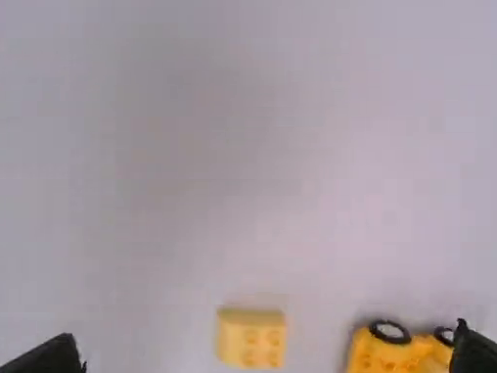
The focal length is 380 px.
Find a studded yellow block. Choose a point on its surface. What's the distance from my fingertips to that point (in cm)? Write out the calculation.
Where the fingertips would meet: pixel (266, 352), depth: about 9.5 cm
Studded yellow block: pixel (250, 339), depth: about 25.4 cm
Ahead = object depth - fingertip depth = 25.4 - 9.5 = 15.9 cm
Right of the fingertips: about -1.0 cm
Down from the fingertips: about 4.9 cm
Distance = sqrt(ahead^2 + right^2 + down^2) = sqrt(15.9^2 + (-1.0)^2 + 4.9^2) = 16.7 cm
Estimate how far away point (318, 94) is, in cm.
24.0
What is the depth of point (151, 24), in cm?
22.7
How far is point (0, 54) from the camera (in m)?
0.23
